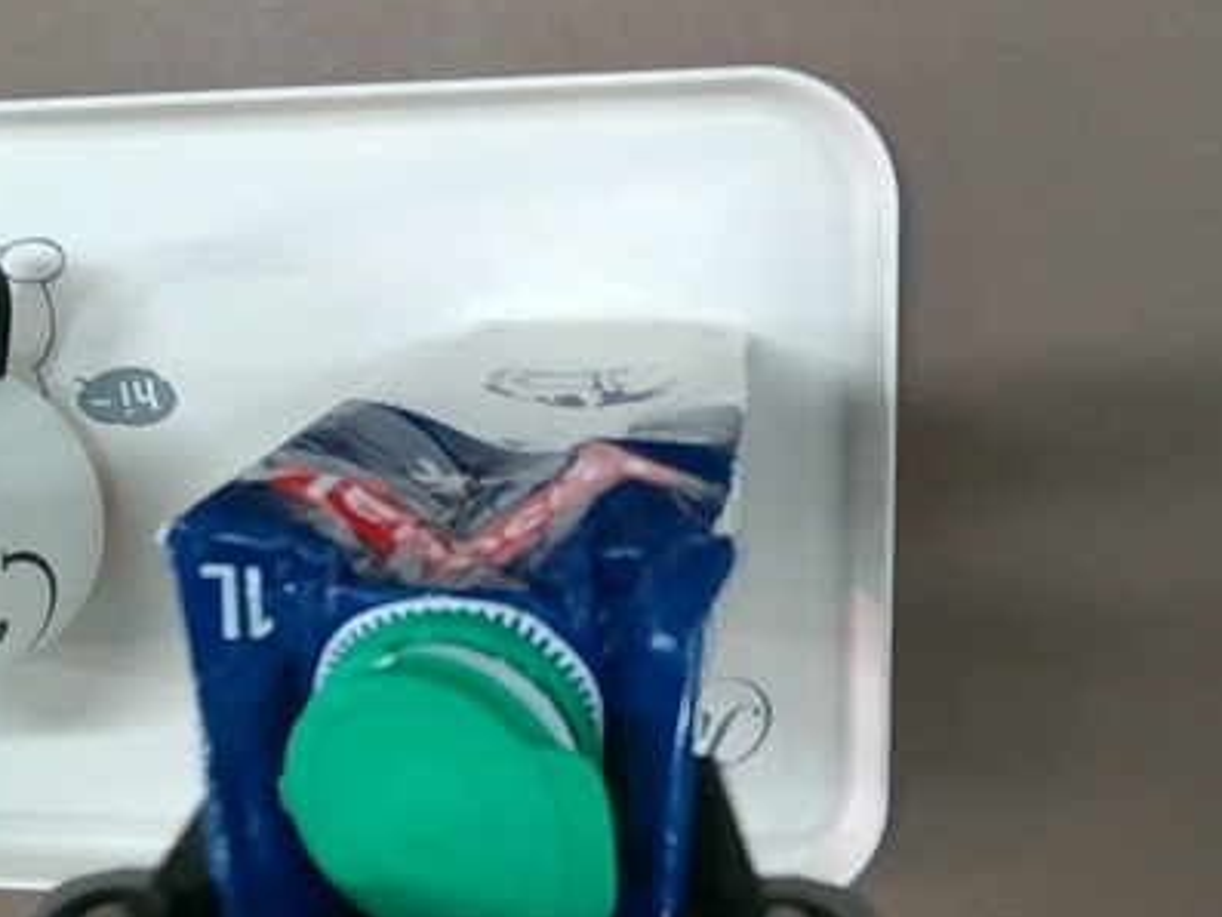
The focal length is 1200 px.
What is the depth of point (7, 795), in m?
0.343
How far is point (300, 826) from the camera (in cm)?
11.4
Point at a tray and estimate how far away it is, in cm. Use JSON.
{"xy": [217, 256], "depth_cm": 31.1}
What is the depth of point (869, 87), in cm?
29.0
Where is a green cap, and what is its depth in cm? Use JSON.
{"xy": [441, 783], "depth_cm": 10.9}
